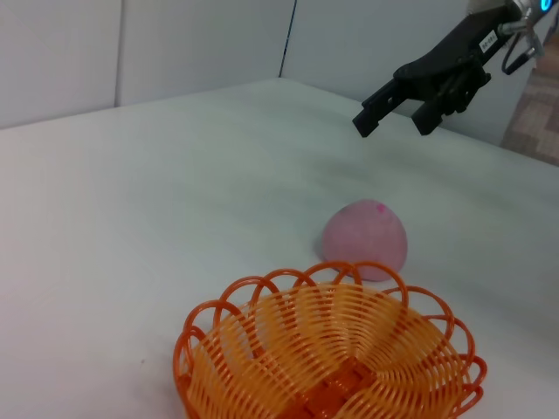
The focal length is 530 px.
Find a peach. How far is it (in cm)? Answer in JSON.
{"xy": [364, 238], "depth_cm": 35.7}
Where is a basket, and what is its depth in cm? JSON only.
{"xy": [327, 350], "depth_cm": 28.9}
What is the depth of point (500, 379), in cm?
31.3
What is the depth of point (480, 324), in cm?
36.0
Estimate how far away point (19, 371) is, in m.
0.250
